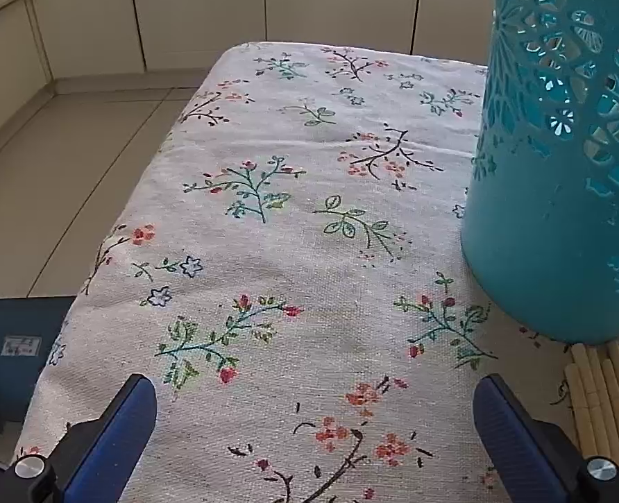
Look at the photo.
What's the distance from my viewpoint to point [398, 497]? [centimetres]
Depth: 11.0 cm.
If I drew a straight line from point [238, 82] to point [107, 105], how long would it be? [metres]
My estimate is 1.069 m.
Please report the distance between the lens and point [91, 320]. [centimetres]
Depth: 14.8 cm.
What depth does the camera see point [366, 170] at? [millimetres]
About 210 mm from the camera.
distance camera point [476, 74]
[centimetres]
The camera is 30.0 cm from point [476, 74].
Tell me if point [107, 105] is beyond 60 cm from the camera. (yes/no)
yes
